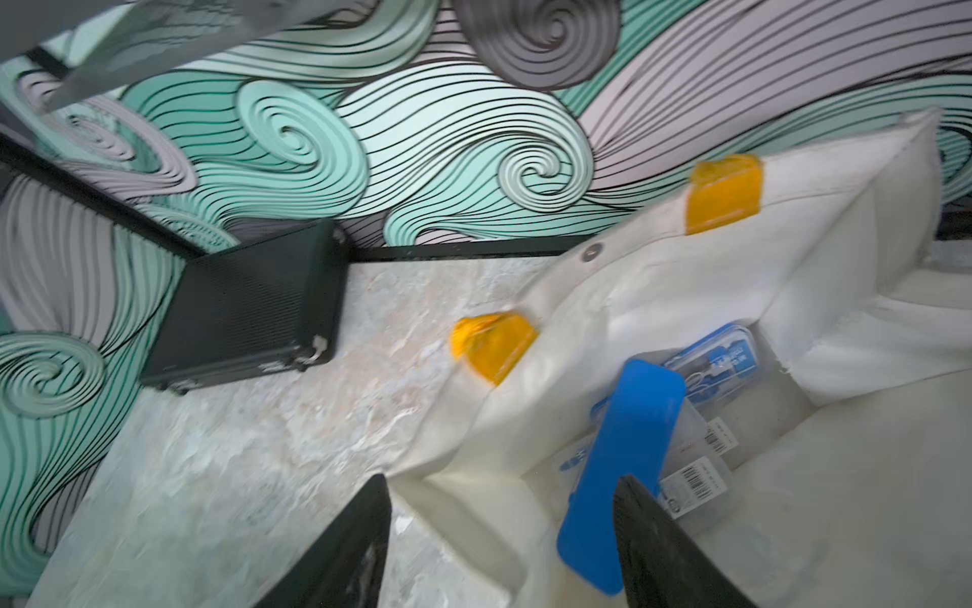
Does the barcode label at 693,484 lie on the left-hand or right-hand side of the gripper? right
You're looking through the wrist camera. How would you move to aim straight at the bag at 784,248 in millimetres? Roughly is fine. Leave out the unit. Count right and up as positive. (+181, +20)
Check whether the blue case at 629,450 lies right of the TCP. Yes or no? Yes
